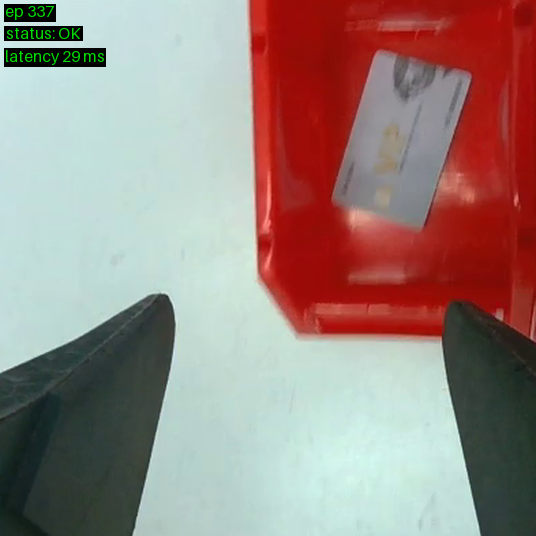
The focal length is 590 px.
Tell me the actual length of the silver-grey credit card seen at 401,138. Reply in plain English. Based on the photo, the length of the silver-grey credit card seen at 401,138 is estimated at 8.6 centimetres.
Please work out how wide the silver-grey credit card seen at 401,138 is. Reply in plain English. To grasp the silver-grey credit card seen at 401,138, the gripper must open about 5.2 centimetres.
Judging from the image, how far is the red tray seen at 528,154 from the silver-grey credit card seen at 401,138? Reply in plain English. The direct distance between the red tray seen at 528,154 and the silver-grey credit card seen at 401,138 works out to 9.5 centimetres.
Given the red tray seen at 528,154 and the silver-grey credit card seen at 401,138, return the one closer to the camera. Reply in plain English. From the camera's viewpoint, the closer of the red tray seen at 528,154 and the silver-grey credit card seen at 401,138 is the red tray.
